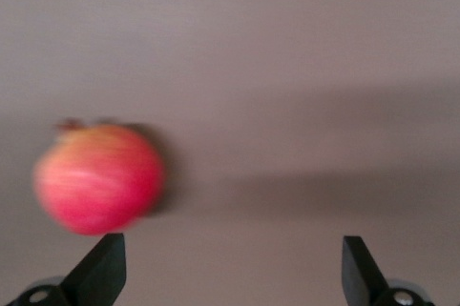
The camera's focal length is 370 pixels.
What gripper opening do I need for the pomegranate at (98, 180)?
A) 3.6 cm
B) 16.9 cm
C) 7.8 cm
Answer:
C)
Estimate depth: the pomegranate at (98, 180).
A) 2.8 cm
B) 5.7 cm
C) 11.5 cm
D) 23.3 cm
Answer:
D)
